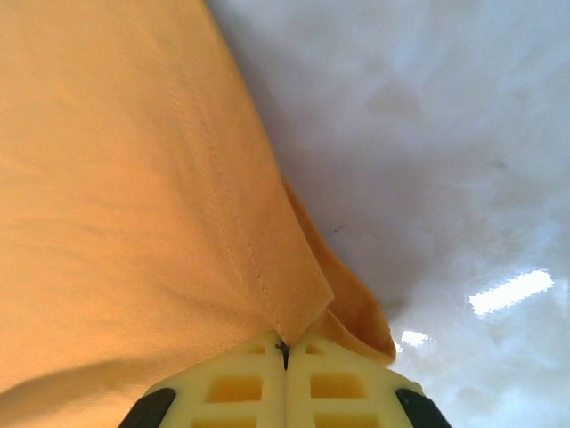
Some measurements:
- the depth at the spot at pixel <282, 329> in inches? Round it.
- about 4 inches
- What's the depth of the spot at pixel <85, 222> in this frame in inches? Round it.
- about 5 inches
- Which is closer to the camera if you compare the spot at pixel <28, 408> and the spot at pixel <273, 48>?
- the spot at pixel <273, 48>
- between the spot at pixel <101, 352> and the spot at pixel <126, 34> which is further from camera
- the spot at pixel <101, 352>
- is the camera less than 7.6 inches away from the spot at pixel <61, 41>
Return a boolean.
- true
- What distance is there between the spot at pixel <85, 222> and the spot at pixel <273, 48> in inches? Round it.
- about 4 inches
